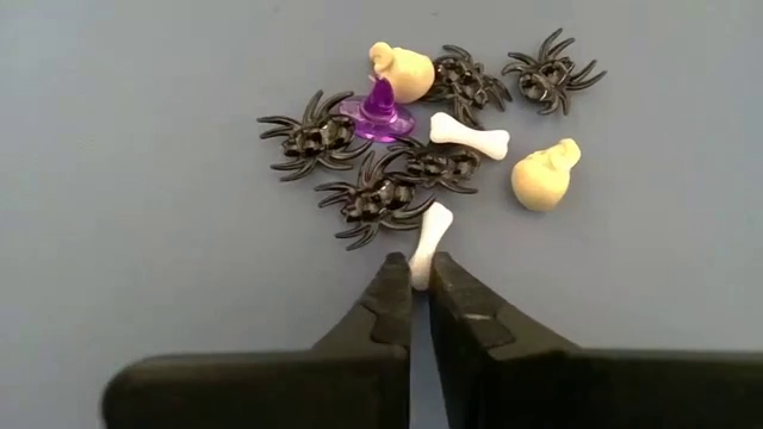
Query: Is it true or false that the white bone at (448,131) lies on the side of the dark spider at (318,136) opposite the left?
Result: true
Query: If the dark spider started tipping sideways toward the white bone, which side of the dark spider, left or right as the camera sees it, would need a brace?
Result: right
